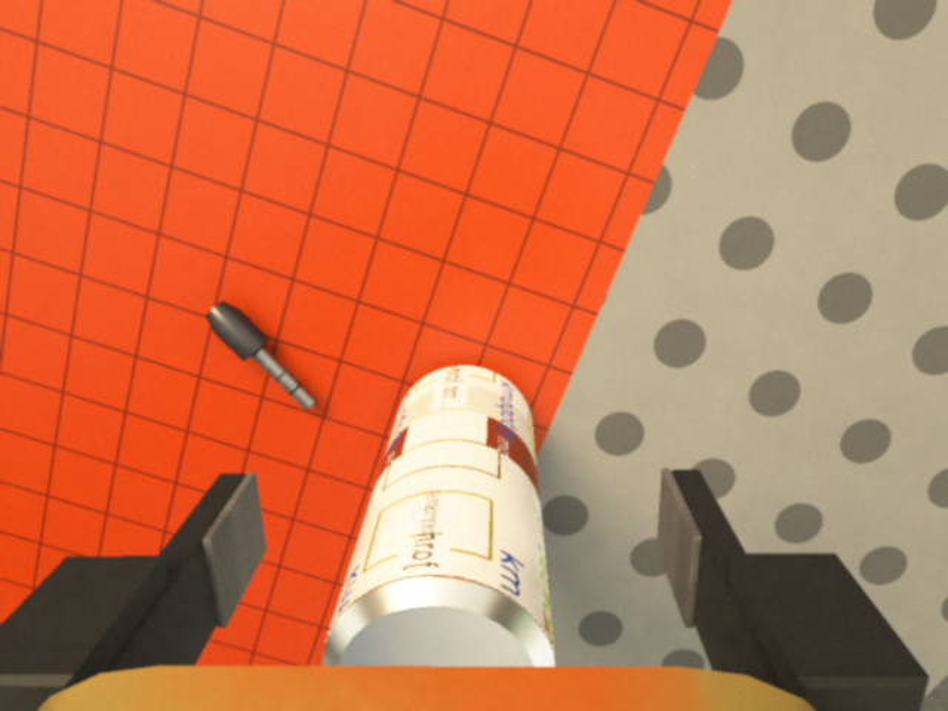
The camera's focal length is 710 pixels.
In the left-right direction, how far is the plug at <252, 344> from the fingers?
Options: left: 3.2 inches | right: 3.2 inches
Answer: left: 3.2 inches
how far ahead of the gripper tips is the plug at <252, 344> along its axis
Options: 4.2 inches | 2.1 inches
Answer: 4.2 inches
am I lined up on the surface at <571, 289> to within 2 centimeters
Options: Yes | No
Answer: No
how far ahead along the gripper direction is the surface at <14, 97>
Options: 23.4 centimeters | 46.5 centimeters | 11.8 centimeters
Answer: 11.8 centimeters
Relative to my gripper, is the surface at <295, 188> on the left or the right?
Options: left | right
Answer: left
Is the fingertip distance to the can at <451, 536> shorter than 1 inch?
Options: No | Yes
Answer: Yes
